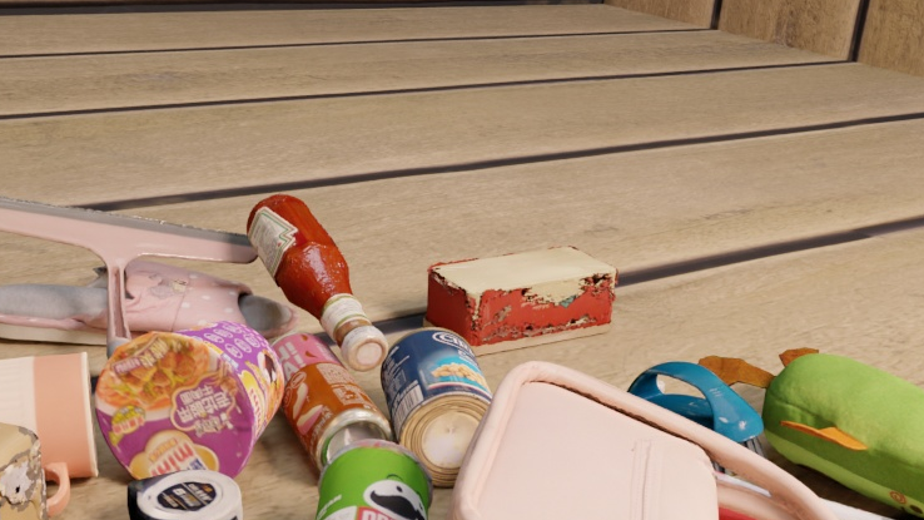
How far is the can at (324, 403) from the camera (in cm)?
83.2
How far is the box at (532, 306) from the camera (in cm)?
104.4
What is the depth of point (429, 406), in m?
0.79
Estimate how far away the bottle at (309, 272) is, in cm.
90.7
